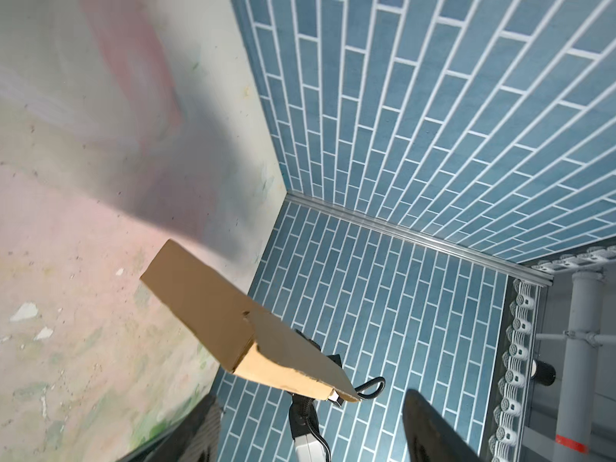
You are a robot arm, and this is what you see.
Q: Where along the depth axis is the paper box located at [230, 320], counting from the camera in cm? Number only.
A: 21.2
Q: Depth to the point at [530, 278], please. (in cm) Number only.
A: 86.3
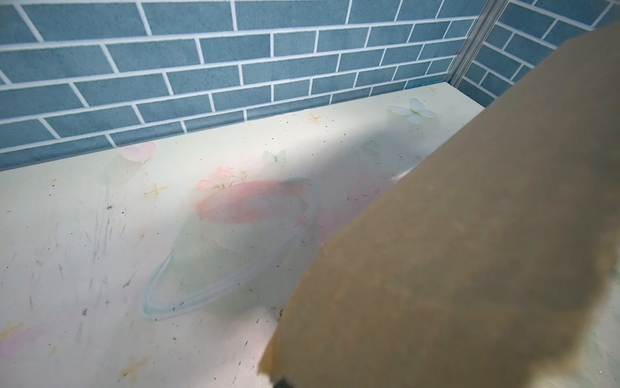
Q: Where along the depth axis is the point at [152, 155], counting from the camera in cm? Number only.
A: 37.5
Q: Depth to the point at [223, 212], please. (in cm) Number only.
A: 32.3
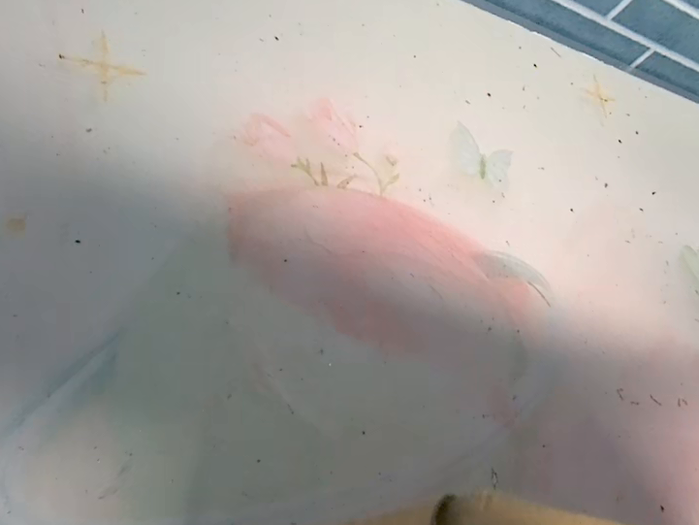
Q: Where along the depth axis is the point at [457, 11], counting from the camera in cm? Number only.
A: 41.9
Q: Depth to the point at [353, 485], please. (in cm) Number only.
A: 27.1
